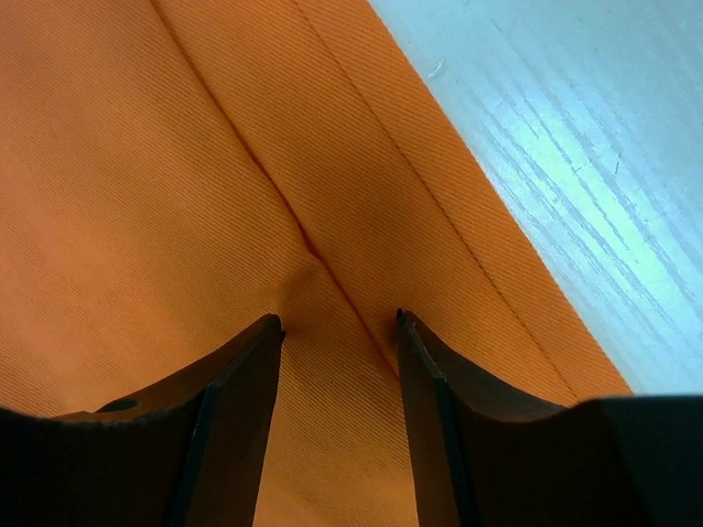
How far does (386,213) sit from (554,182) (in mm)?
52

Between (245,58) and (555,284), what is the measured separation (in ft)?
0.401

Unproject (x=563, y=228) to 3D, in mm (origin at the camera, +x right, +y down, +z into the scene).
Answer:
(65, -11, 132)

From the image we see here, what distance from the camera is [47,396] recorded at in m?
0.182

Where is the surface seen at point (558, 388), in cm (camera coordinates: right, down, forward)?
(6.8, 4.1, 14.2)

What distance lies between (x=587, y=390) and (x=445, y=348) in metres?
0.067

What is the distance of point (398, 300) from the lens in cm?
14.7

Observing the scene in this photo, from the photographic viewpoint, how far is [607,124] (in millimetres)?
123

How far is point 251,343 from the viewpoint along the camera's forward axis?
0.113 meters

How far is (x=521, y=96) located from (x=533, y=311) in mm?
66

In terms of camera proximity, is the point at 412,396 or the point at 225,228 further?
the point at 225,228

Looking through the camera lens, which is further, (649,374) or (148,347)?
(148,347)

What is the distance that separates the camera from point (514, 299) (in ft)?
0.456

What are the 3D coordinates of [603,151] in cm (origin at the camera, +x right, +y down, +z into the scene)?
(7.3, -3.2, 12.5)

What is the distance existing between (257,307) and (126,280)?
0.174ft

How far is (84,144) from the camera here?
0.514 ft

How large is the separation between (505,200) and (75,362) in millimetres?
176

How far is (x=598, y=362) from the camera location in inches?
5.41

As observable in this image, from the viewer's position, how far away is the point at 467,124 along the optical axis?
131mm

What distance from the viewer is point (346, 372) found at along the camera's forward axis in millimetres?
155

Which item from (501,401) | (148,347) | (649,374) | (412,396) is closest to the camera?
(501,401)

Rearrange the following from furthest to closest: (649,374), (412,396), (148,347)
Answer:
(148,347), (649,374), (412,396)
